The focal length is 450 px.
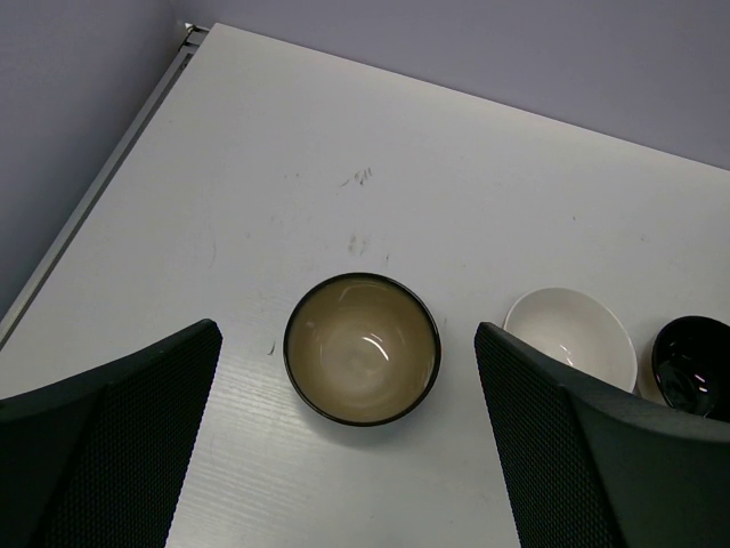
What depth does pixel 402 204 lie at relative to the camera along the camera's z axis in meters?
0.488

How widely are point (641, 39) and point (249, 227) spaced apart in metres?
0.451

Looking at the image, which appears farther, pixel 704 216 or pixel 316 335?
pixel 704 216

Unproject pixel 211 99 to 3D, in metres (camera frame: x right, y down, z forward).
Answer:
(-0.179, -0.209, 0.525)

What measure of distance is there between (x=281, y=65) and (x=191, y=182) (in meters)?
0.201

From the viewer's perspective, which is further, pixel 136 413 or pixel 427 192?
pixel 427 192

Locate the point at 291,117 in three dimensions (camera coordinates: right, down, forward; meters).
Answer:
(-0.085, -0.188, 0.525)

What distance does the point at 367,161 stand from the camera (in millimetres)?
508

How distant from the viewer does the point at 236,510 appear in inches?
13.77

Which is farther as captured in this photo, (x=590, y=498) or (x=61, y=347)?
(x=61, y=347)

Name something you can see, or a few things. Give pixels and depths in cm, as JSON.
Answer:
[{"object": "round tan dark-rimmed bowl", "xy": [361, 348], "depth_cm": 39.8}]

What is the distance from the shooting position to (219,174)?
0.481m

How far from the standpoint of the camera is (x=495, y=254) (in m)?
0.474

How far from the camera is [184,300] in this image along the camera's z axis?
0.417 m

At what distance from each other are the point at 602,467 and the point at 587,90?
1.851ft

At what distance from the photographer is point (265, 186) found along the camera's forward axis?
1.576 ft

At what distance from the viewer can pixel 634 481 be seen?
6.1 centimetres

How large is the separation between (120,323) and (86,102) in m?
0.248
